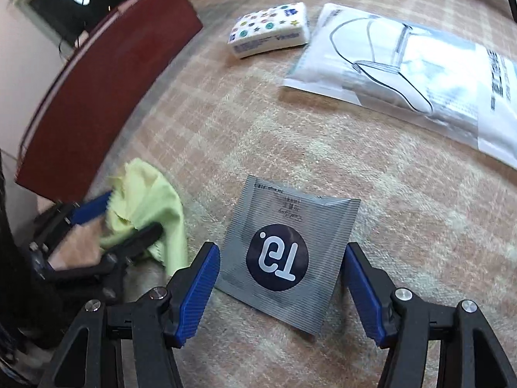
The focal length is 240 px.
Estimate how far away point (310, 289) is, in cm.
11.7
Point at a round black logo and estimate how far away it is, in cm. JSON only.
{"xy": [277, 257], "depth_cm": 12.8}
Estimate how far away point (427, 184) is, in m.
0.121
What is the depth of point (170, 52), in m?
0.256
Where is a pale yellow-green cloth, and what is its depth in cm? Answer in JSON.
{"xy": [142, 197], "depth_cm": 17.1}
